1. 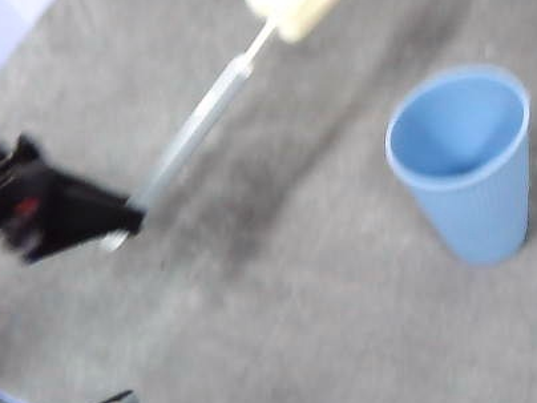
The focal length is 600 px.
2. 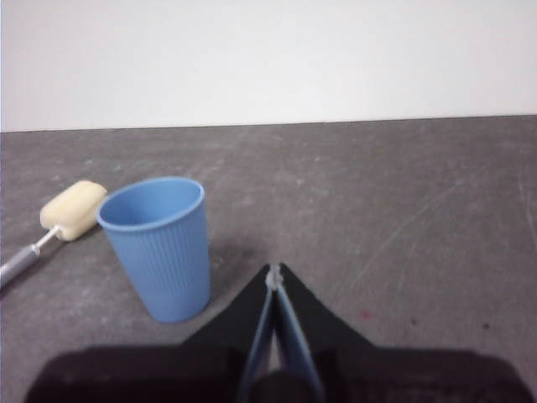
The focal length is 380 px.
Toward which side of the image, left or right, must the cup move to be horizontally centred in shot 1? Left.
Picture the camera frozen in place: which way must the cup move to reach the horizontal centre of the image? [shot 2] Right.
